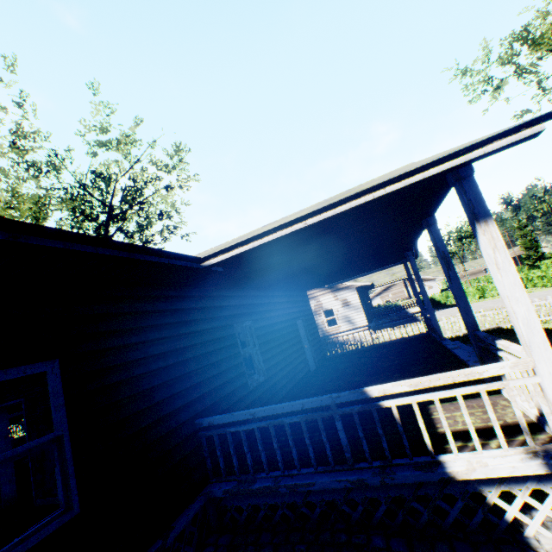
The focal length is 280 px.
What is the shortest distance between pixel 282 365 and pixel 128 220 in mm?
23151

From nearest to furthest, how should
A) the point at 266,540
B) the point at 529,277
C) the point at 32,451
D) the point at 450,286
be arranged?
the point at 32,451
the point at 266,540
the point at 450,286
the point at 529,277

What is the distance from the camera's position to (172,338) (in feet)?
15.9

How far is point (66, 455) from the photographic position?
2.92 m

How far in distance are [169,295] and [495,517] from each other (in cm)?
563

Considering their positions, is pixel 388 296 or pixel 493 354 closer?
pixel 493 354

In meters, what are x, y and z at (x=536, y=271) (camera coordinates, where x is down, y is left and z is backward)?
(-0.57, -31.31, -33.12)

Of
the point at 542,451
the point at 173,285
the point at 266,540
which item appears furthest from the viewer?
the point at 173,285

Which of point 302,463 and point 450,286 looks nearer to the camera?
point 302,463

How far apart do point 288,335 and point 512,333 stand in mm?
10854

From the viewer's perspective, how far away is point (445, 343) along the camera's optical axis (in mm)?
9305

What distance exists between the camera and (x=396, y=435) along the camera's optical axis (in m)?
4.52

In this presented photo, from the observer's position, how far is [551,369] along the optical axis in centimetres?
304

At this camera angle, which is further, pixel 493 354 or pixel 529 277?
pixel 529 277

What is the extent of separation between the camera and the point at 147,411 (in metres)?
3.95

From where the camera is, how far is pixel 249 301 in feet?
26.5

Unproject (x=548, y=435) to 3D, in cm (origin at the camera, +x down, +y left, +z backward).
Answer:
(200, -341, -346)

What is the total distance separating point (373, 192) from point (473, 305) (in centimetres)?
3125

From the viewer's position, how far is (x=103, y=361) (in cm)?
361

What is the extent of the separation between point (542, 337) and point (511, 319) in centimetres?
31

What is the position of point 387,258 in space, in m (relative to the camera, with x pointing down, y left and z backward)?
(-0.68, -4.29, -10.60)

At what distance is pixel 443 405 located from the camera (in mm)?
5059

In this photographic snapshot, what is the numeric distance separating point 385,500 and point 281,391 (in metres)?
4.66
